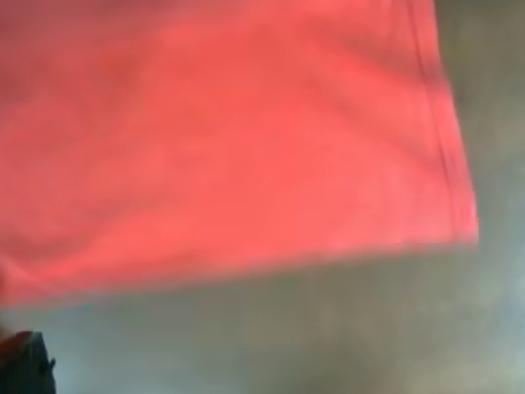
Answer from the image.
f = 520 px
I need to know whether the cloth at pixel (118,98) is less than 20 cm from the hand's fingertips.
No
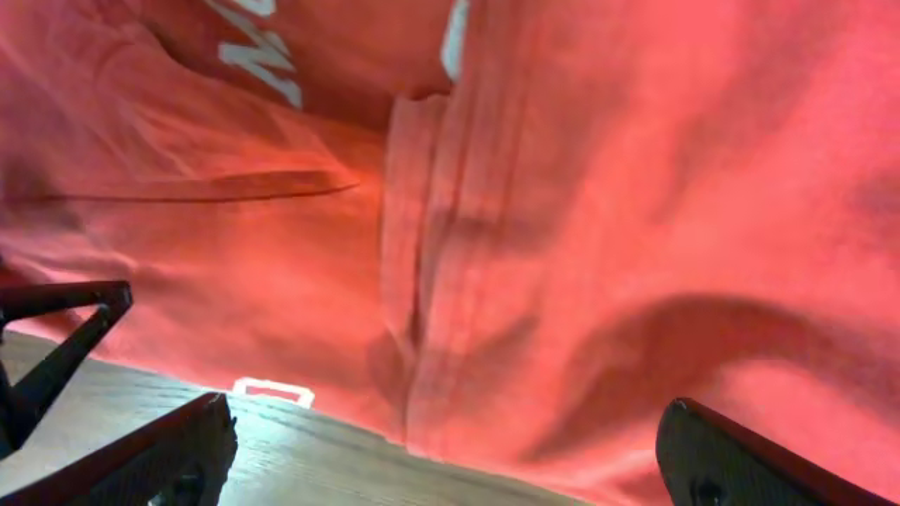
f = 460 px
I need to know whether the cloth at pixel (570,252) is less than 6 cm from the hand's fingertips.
No
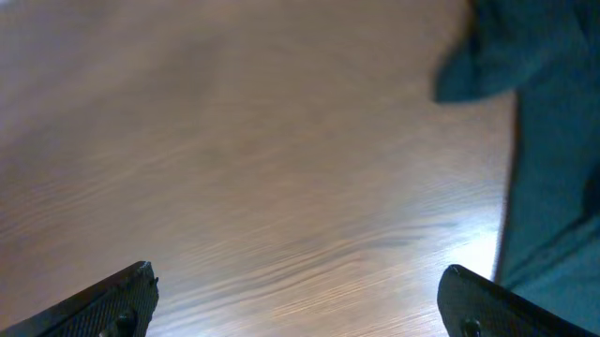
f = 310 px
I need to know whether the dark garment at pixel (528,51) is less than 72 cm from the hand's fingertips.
Yes
